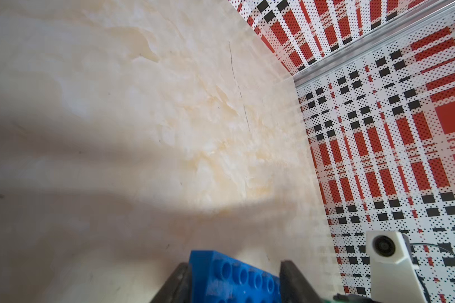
(1) Is the light blue lego brick left or right of the gripper, and by how much? [metres]
Solution: right by 0.001 m
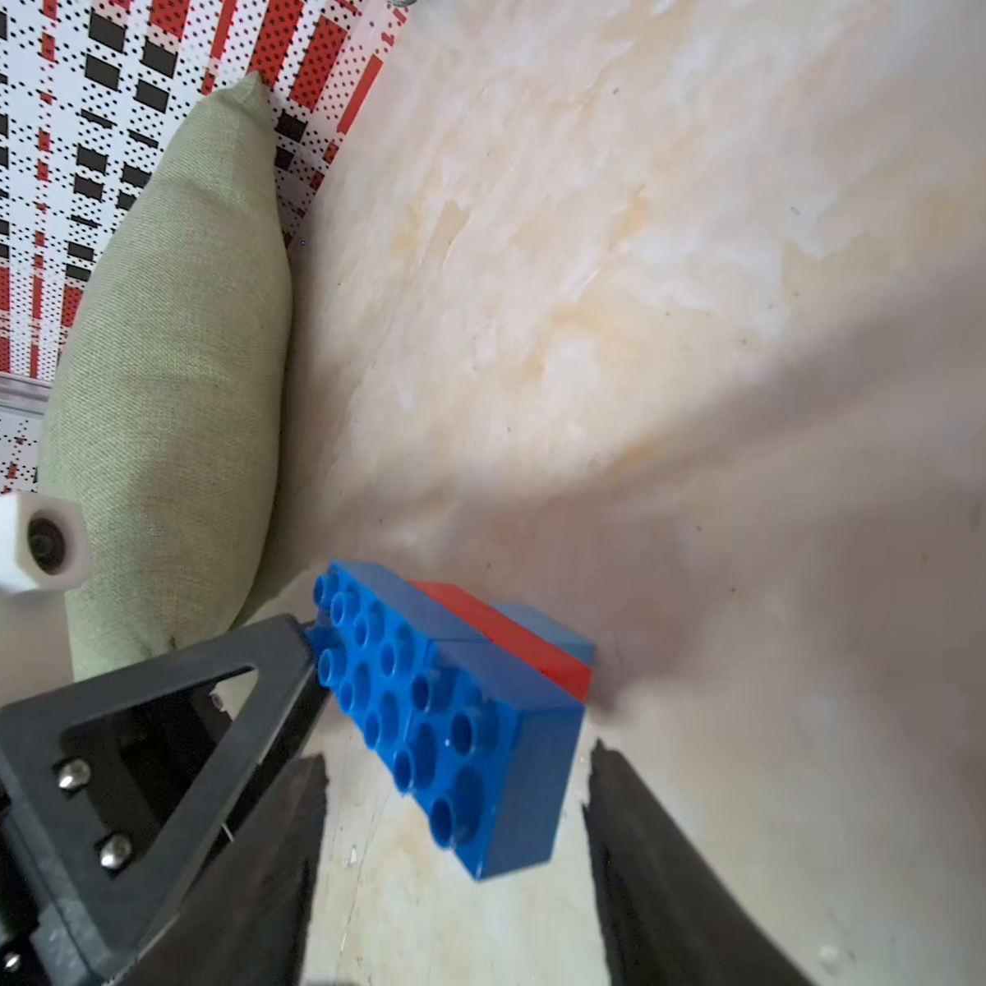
(2) Is the blue toy brick located at (462, 716) left or right of the gripper, and by how much? [metres]
Solution: right by 0.002 m
